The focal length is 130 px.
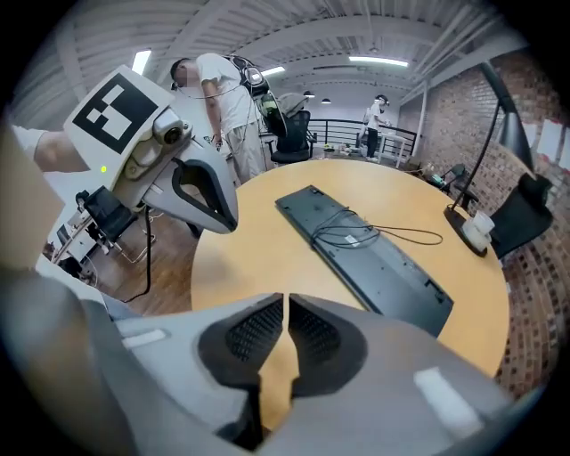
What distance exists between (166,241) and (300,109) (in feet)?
8.57

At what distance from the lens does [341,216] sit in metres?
0.28

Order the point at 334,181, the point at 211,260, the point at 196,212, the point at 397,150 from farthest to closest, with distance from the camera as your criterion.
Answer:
1. the point at 397,150
2. the point at 334,181
3. the point at 211,260
4. the point at 196,212

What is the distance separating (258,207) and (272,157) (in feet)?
4.96

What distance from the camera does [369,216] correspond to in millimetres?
319

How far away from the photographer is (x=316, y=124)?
396.0cm

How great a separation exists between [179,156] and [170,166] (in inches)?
0.55

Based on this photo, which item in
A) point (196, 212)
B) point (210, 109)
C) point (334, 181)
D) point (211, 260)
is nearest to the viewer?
point (196, 212)

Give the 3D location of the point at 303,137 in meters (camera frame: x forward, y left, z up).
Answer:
(1.680, -0.245, 1.248)

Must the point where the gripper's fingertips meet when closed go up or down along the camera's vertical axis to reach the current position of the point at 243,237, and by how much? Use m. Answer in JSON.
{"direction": "up", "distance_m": 0.028}

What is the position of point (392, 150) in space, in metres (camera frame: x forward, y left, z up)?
(2.999, -3.091, 2.197)

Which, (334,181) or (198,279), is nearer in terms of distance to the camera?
(198,279)

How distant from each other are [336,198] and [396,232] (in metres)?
0.20

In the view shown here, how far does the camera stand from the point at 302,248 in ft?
0.86

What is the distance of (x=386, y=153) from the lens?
313.8 centimetres

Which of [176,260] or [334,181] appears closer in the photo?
[334,181]

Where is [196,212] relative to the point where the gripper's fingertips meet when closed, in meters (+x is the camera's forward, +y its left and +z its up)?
(0.020, 0.087, 0.068)

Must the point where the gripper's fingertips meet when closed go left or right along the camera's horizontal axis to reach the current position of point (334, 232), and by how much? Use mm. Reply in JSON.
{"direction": "right", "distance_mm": 104}

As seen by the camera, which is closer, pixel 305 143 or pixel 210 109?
pixel 210 109

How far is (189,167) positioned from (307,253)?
230mm

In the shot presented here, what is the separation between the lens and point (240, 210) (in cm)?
38.0

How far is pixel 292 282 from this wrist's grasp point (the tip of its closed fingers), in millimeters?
115

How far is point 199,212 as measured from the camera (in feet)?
0.42

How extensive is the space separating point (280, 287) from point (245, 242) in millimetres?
129

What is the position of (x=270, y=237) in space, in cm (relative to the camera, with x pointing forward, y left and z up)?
(29.4, 3.4, -2.4)

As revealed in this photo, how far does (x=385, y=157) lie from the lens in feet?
10.43

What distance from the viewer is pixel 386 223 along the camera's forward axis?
0.30 metres
